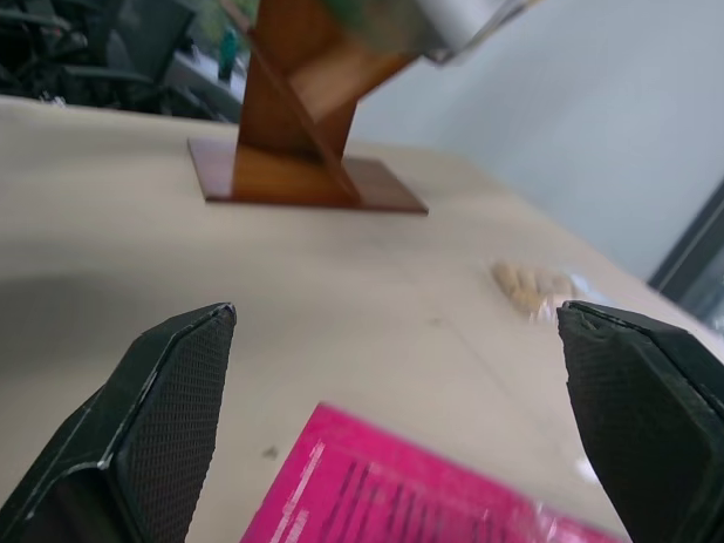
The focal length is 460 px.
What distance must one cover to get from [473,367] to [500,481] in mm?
101

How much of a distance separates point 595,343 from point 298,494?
183 millimetres

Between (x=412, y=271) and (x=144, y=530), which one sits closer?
(x=144, y=530)

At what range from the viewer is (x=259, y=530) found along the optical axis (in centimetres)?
20.5

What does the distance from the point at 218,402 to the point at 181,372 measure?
0.76 inches

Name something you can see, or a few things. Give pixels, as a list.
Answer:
- bookshelf (301, 146)

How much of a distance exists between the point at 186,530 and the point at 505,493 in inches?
9.11

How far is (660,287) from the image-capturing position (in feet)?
2.648

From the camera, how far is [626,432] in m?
0.075

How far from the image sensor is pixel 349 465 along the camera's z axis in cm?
24.5

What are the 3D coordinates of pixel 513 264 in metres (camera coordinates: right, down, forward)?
(0.170, -0.008, 0.522)

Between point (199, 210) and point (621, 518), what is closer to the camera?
point (621, 518)

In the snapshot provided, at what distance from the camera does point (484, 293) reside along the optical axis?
18.90 inches

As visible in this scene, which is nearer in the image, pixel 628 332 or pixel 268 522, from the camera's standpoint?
pixel 628 332

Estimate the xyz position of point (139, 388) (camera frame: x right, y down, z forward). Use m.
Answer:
(-0.032, 0.017, 0.065)

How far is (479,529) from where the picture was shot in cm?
23.6

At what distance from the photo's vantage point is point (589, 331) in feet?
0.292

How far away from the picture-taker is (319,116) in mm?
496
